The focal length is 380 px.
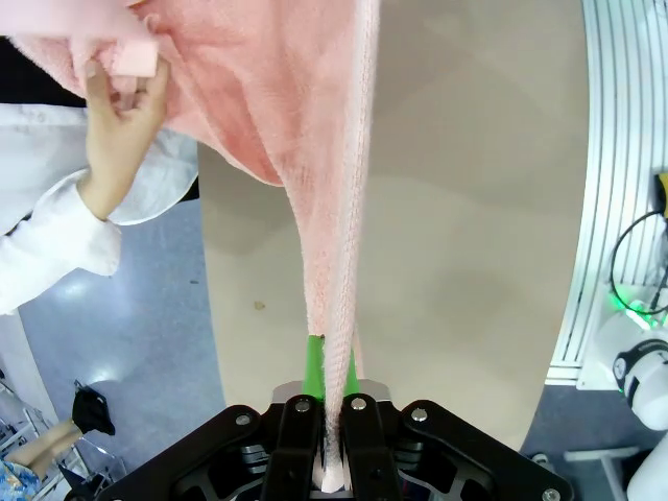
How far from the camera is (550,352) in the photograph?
526mm

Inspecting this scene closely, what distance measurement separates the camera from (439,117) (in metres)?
0.48

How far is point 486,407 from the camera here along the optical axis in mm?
583

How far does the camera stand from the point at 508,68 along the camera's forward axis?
1.419 ft

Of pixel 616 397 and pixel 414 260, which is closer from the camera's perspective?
pixel 414 260

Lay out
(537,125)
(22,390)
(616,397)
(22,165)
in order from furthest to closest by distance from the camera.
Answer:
(22,390), (616,397), (537,125), (22,165)

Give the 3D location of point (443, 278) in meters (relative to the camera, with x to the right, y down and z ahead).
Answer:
(0.162, 0.032, 0.541)

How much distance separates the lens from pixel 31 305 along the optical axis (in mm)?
2332

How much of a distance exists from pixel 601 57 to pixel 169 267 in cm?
187.3

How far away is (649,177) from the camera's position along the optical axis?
0.52 meters

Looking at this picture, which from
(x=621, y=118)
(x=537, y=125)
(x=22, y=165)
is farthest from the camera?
(x=621, y=118)

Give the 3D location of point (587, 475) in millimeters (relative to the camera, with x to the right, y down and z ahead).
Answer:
(1430, 1230, 1525)

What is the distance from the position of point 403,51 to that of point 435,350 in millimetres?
451

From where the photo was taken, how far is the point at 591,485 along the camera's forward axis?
151.0 cm

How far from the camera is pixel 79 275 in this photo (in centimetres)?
201.3

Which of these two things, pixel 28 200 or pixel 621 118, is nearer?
pixel 28 200

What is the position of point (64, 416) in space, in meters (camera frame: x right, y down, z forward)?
(-2.508, 1.498, 2.680)

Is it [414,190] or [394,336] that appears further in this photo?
[394,336]

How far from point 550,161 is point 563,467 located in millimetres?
1969

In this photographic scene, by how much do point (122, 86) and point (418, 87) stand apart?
0.37 m

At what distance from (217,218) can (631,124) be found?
2.514 ft

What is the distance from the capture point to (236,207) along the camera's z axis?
596mm

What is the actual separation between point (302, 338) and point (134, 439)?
2600 mm
